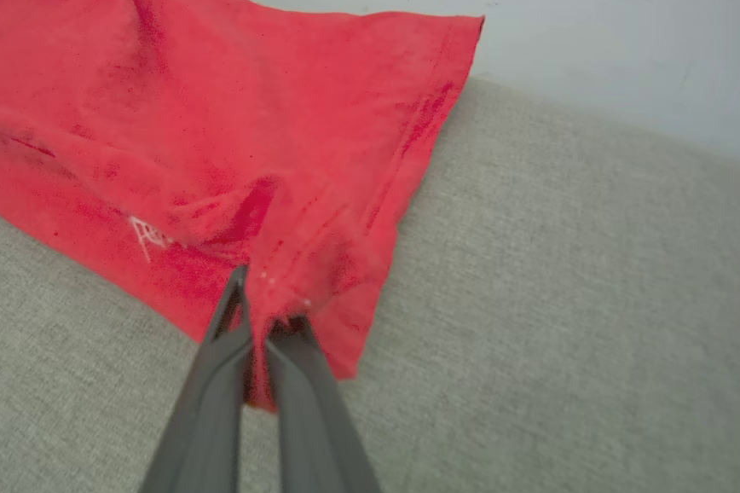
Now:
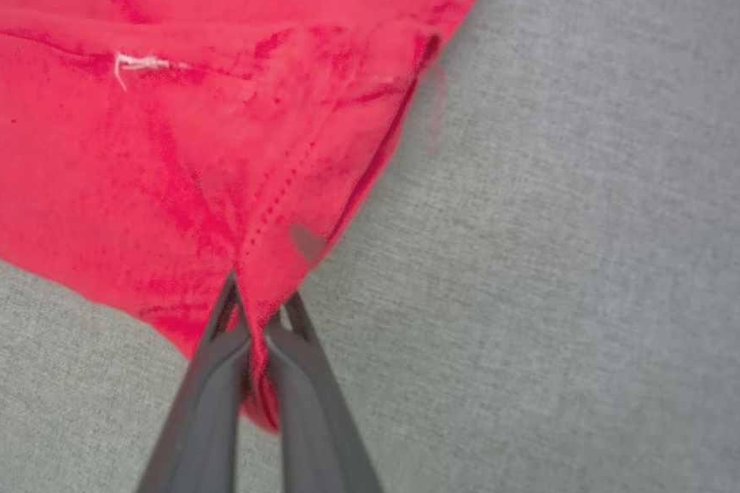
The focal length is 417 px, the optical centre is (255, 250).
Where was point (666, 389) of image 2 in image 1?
out of view
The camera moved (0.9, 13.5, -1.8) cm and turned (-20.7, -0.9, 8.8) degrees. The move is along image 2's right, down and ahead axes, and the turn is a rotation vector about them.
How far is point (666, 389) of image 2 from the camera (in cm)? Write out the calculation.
Same point in image 1: out of view, so can't triangulate
Depth ≈ 13.8 cm
